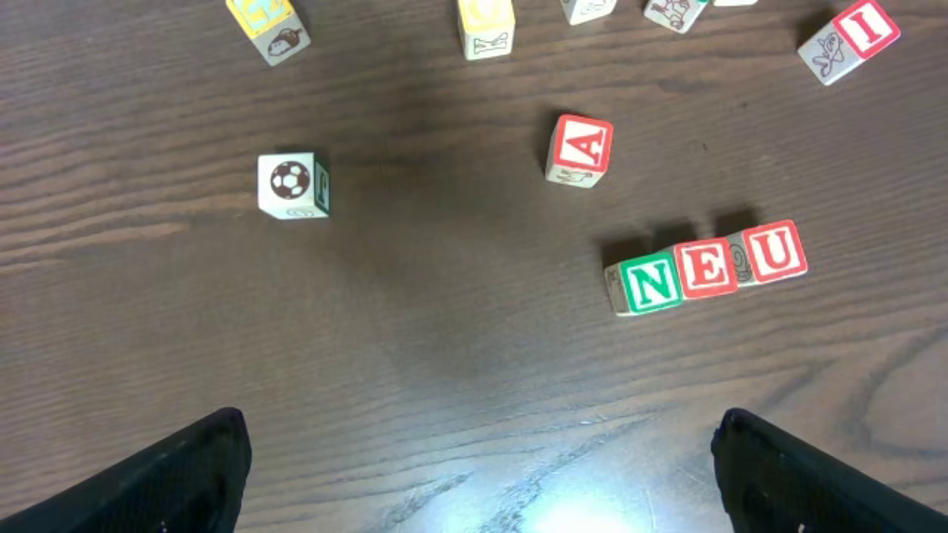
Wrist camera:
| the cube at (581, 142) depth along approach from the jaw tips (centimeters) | 19.5 |
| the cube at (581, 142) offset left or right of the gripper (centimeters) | 5.7 right |
